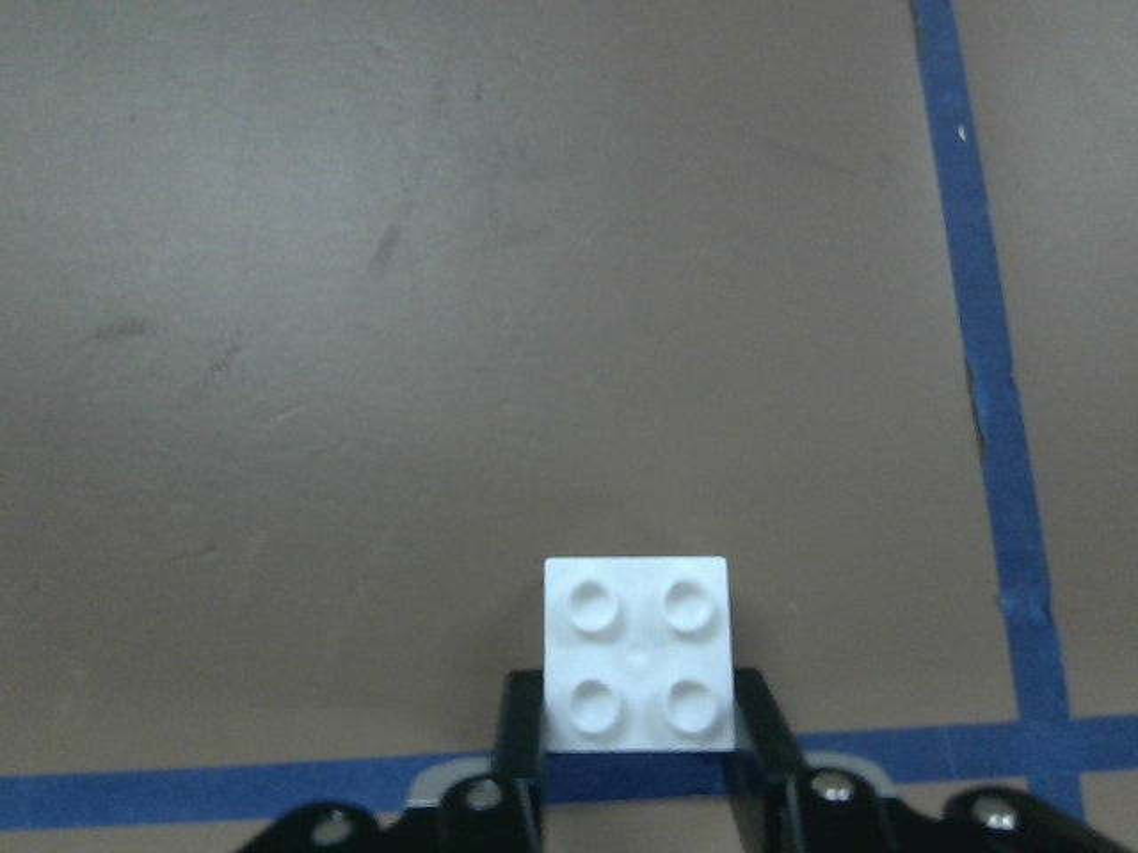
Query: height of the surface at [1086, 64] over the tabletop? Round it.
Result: Its height is 0 centimetres.
